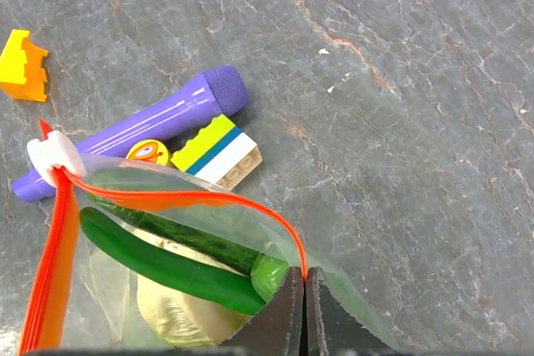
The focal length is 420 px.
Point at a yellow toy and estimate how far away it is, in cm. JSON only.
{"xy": [19, 74], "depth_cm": 41.1}
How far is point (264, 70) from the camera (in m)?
0.43
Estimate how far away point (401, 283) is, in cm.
35.4
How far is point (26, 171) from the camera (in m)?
0.41
